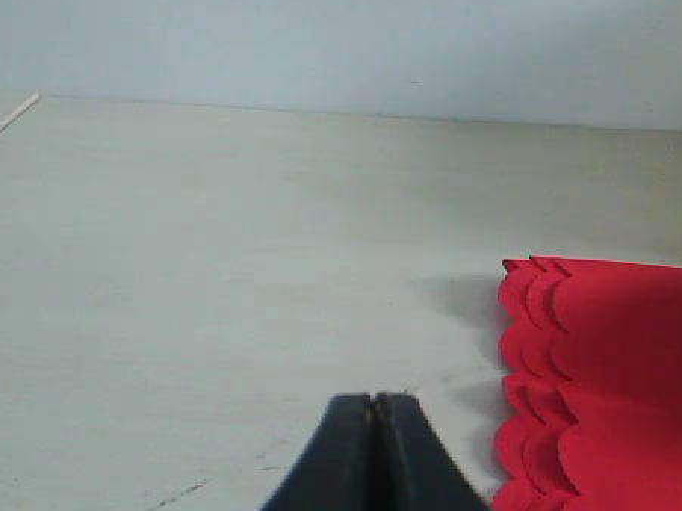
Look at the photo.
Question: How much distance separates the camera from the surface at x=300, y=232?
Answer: about 20.0 in

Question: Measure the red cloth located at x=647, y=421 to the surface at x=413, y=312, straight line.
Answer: about 5.5 in

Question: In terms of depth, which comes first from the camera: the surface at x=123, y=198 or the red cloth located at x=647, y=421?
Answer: the red cloth located at x=647, y=421

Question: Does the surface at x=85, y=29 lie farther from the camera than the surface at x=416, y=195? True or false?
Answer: true

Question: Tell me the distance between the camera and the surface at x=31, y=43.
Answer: about 26.5 in

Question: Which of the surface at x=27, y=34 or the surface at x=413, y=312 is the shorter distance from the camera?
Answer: the surface at x=413, y=312

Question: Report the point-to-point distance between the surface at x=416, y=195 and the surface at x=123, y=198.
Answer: about 8.4 in

